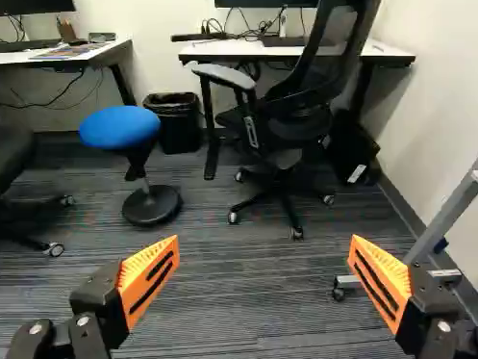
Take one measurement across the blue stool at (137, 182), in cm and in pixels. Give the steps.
Real span ≈ 58.1 cm
Edge pixels: (112, 107), (151, 224)
Span in the image = √((151 - 112)² + (224 - 107)²) = 123 px
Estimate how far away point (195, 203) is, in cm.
140.7
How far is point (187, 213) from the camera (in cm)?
134.4
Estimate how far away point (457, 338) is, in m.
0.098
